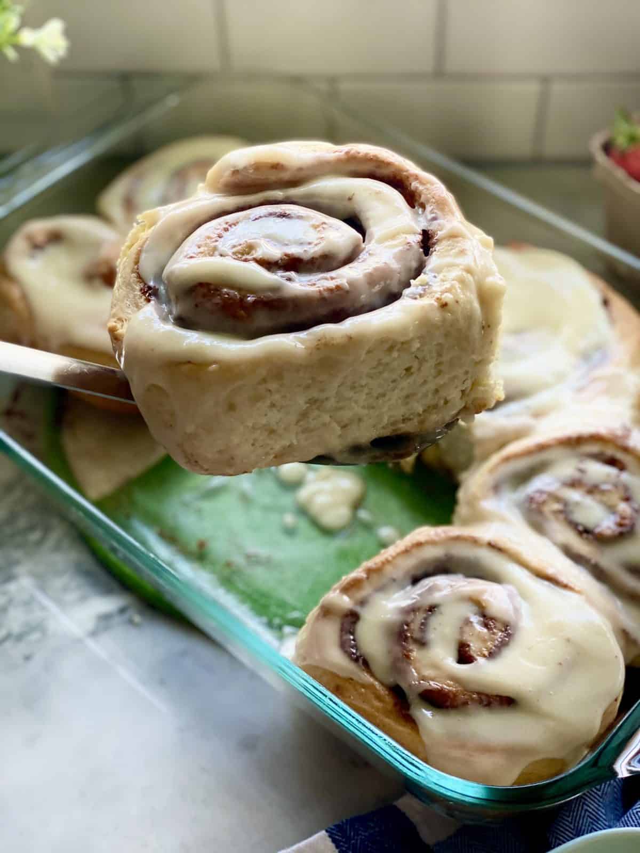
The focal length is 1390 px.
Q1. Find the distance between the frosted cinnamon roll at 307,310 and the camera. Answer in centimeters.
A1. It's about 31.1 cm away.

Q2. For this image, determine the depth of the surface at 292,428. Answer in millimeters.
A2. About 320 mm.

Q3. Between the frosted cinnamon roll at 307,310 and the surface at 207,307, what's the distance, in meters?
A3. 0.022 m or so.

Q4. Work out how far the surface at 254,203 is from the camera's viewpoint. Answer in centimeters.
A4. Approximately 33.5 cm.

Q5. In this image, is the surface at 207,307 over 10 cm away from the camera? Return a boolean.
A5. True

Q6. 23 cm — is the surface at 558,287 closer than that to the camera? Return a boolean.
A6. False

